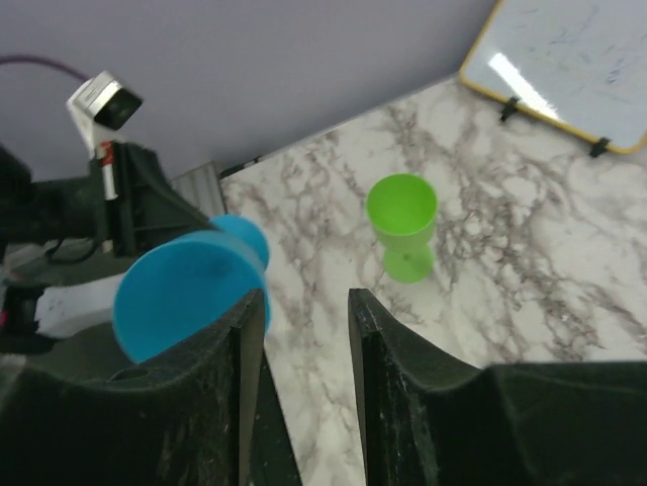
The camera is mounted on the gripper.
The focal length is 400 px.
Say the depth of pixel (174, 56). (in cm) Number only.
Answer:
57.7
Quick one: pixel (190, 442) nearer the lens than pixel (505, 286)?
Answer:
Yep.
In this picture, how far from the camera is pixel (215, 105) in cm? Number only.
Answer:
67.1
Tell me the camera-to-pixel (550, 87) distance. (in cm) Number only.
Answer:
61.3
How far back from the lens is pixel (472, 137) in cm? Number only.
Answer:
66.6
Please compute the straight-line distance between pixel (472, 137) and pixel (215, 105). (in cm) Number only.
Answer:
43.6
